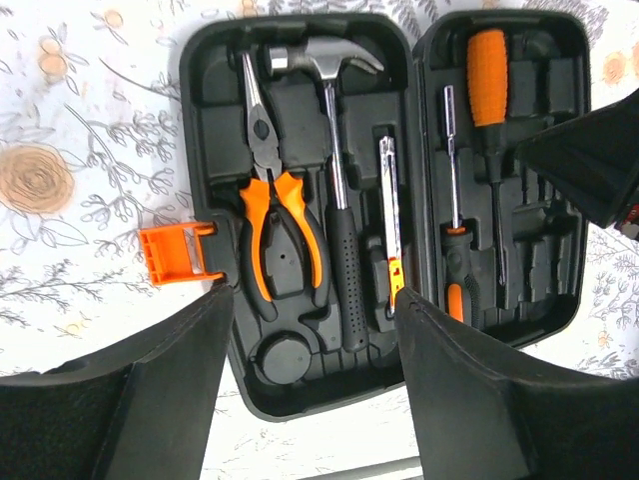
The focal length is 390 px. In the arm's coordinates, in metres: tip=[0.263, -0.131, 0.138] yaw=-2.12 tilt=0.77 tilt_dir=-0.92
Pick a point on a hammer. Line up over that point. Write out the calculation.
Hammer: at (322, 57)
Where the gripper would land: (261, 247)
Offset right in the image ~ 0.039 m
Offset up in the image ~ 0.115 m
Image right, in the arm's axes = (cos(yaw), sin(yaw)) = (cos(-2.12), sin(-2.12)) = (-0.522, -0.853)
Image up, in the arm's axes = (-sin(yaw), cos(yaw)) = (0.853, -0.522)
Move = offset right * image right + offset up * image up = 0.039 * (-0.522, -0.853) + 0.115 * (0.853, -0.522) = (0.078, -0.093) m
New position = tip + move = (0.263, -0.131) + (0.078, -0.093) = (0.341, -0.224) m
Length of the move = sqrt(0.078**2 + (-0.093)**2) = 0.121 m
Already lined up (within 0.02 m)? 0.121 >= 0.02, so no
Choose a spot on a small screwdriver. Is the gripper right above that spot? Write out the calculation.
Small screwdriver: at (486, 65)
Where the gripper would land: (261, 247)
Offset right in the image ~ 0.157 m
Offset up in the image ~ 0.121 m
Image right, in the arm's axes = (cos(yaw), sin(yaw)) = (cos(-2.12), sin(-2.12)) = (-0.522, -0.853)
Image up, in the arm's axes = (-sin(yaw), cos(yaw)) = (0.853, -0.522)
Move = offset right * image right + offset up * image up = 0.157 * (-0.522, -0.853) + 0.121 * (0.853, -0.522) = (0.021, -0.197) m
New position = tip + move = (0.263, -0.131) + (0.021, -0.197) = (0.284, -0.328) m
Length of the move = sqrt(0.021**2 + (-0.197)**2) = 0.198 m
Lined up (within 0.02 m)? 0.198 >= 0.02, so no
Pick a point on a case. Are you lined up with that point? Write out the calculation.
Case: at (294, 370)
Where the gripper would land: (261, 247)
Offset right in the image ~ 0.021 m
Offset up in the image ~ -0.089 m
Image right, in the arm's axes = (cos(yaw), sin(yaw)) = (cos(-2.12), sin(-2.12)) = (-0.522, -0.853)
Image up, in the arm's axes = (-sin(yaw), cos(yaw)) = (0.853, -0.522)
Move = offset right * image right + offset up * image up = 0.021 * (-0.522, -0.853) + (-0.089) * (0.853, -0.522) = (-0.087, 0.029) m
New position = tip + move = (0.263, -0.131) + (-0.087, 0.029) = (0.176, -0.102) m
Length of the move = sqrt((-0.087)**2 + 0.029**2) = 0.092 m
Lined up (within 0.02 m)? 0.092 >= 0.02, so no
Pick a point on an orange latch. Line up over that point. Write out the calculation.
Orange latch: at (165, 247)
Where the gripper would land: (261, 247)
Offset right in the image ~ -0.057 m
Offset up in the image ~ 0.000 m
Image right, in the arm's axes = (cos(yaw), sin(yaw)) = (cos(-2.12), sin(-2.12)) = (-0.522, -0.853)
Image up, in the arm's axes = (-sin(yaw), cos(yaw)) = (0.853, -0.522)
Move = offset right * image right + offset up * image up = -0.057 * (-0.522, -0.853) + 0.000 * (0.853, -0.522) = (0.030, 0.049) m
New position = tip + move = (0.263, -0.131) + (0.030, 0.049) = (0.293, -0.082) m
Length of the move = sqrt(0.030**2 + 0.049**2) = 0.057 m
Already lined up (within 0.02 m)? 0.057 >= 0.02, so no
